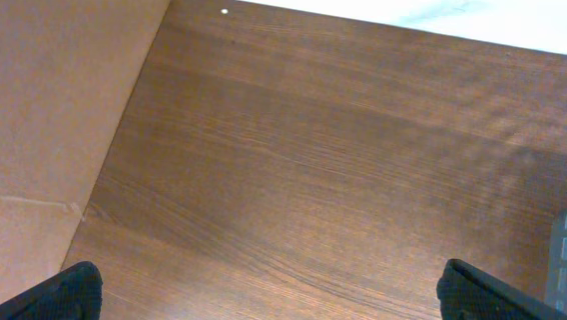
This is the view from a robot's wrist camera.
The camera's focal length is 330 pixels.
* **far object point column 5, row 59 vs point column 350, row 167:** Point column 350, row 167.
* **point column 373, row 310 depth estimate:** 42.3 centimetres.
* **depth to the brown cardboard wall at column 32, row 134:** 40.3 centimetres.
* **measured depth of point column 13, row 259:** 42.2 centimetres.
